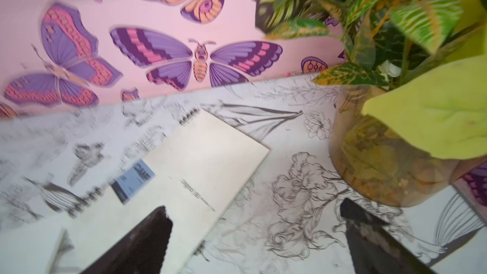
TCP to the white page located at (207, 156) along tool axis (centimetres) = 19.3
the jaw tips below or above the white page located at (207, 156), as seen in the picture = below
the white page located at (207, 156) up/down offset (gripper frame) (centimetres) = 11.9 down
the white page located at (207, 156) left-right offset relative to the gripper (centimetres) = 8.8 left
